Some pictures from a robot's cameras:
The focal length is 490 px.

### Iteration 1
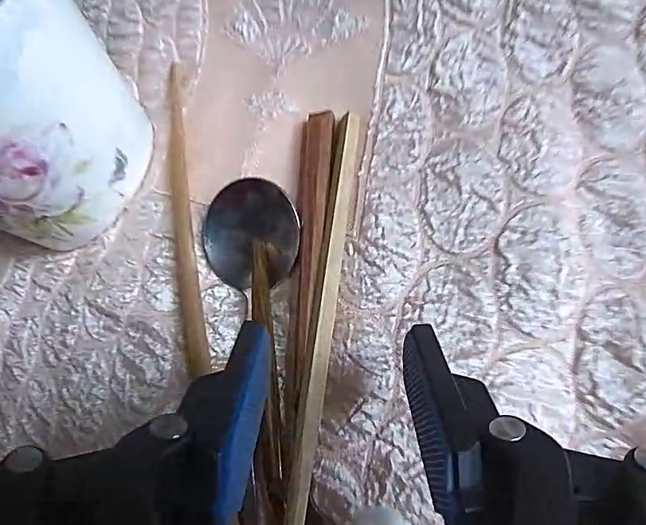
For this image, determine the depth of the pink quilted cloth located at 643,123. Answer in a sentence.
The distance between the lens and the pink quilted cloth located at 643,123 is 14.6 cm.
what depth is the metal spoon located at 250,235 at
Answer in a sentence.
The image puts the metal spoon located at 250,235 at a depth of 18.0 cm.
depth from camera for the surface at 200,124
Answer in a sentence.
The camera sees the surface at 200,124 at a depth of 21.6 cm.
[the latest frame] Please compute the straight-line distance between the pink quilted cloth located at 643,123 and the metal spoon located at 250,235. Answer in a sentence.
The estimated distance from the metal spoon located at 250,235 to the pink quilted cloth located at 643,123 is 15.3 cm.

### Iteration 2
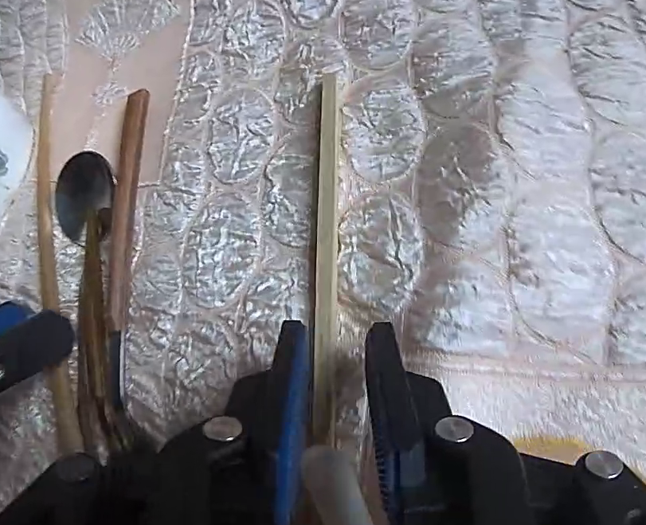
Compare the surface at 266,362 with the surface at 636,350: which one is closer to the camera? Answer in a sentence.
Of the surface at 636,350 and the surface at 266,362, the one nearer the lens is the surface at 636,350.
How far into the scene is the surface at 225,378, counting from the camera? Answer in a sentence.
The range from the camera to the surface at 225,378 is 15.2 cm.
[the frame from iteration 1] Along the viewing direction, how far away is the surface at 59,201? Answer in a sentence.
The surface at 59,201 lies at roughly 18.7 cm from the camera.
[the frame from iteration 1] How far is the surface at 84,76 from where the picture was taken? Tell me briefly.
The depth at the surface at 84,76 is 17.2 cm.
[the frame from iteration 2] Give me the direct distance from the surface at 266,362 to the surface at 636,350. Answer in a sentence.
Between the surface at 266,362 and the surface at 636,350, the distance is 10.8 cm.
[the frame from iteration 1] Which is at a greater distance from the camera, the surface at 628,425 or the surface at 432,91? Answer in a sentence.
Checking the surface at 628,425 against the surface at 432,91, the farther from the camera turns out to be the surface at 432,91.
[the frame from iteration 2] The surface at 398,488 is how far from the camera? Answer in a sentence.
From the lens, the surface at 398,488 is about 7.4 cm away.
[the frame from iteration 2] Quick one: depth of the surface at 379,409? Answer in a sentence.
The camera's distance to the surface at 379,409 comes out to 9.1 cm.
